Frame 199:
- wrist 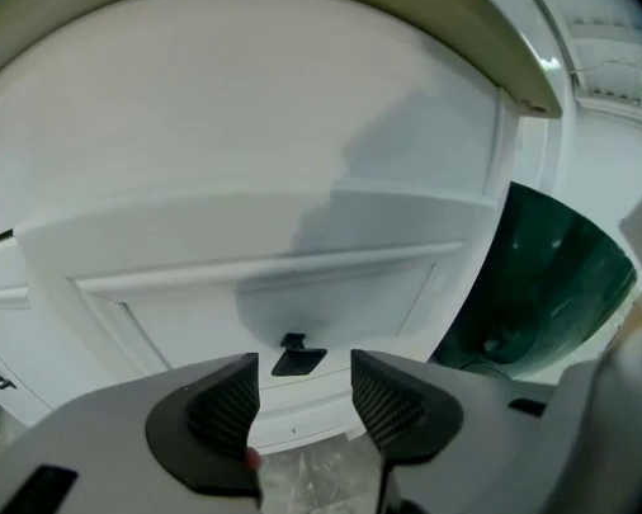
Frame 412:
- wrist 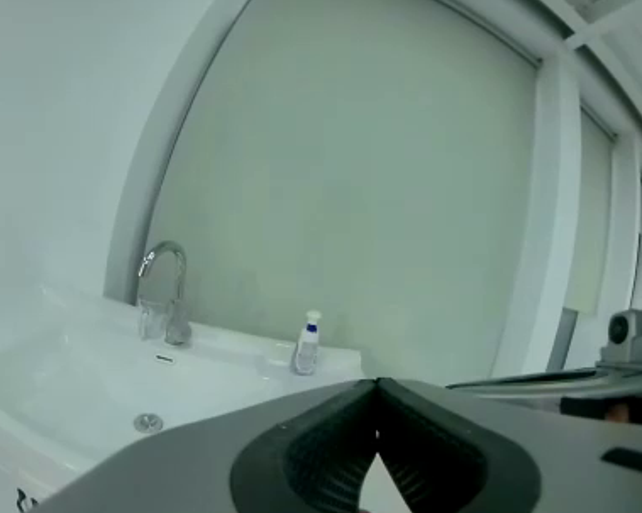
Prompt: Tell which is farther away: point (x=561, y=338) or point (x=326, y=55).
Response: Point (x=561, y=338)

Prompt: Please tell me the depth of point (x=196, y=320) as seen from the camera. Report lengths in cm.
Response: 82.3 centimeters

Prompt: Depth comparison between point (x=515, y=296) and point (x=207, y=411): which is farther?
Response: Point (x=515, y=296)

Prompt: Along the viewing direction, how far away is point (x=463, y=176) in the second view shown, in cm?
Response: 92.7 centimeters

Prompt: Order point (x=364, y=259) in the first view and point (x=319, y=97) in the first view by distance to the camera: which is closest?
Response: Point (x=319, y=97) in the first view

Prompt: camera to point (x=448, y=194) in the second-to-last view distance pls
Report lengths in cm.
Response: 11.2 centimeters

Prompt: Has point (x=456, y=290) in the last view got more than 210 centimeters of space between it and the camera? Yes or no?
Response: No

